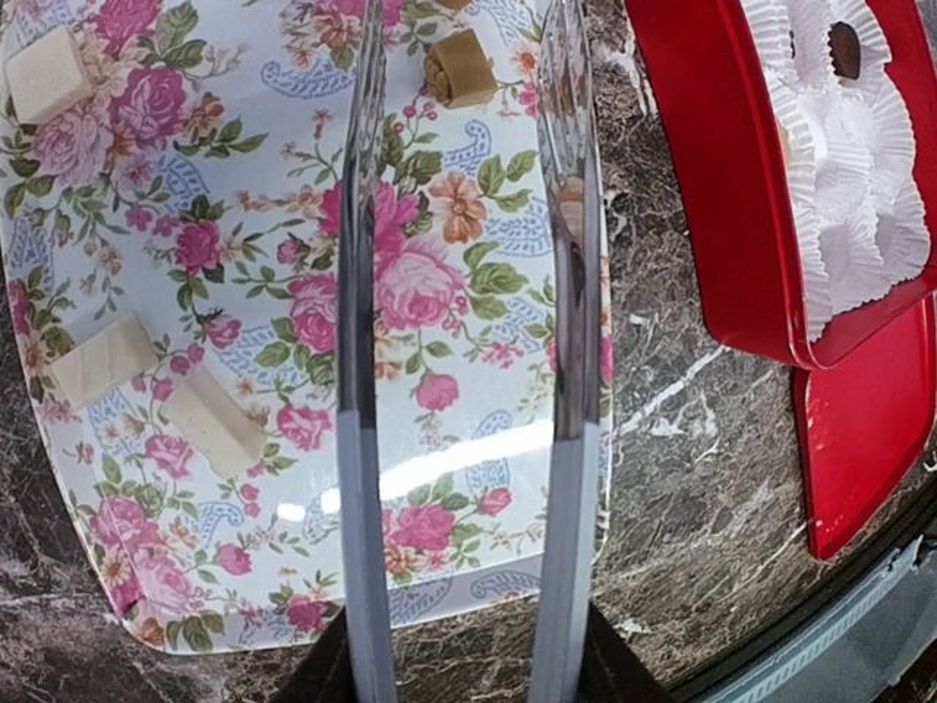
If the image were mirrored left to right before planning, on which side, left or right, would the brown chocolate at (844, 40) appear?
Left
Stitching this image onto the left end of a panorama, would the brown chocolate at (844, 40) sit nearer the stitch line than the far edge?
Yes
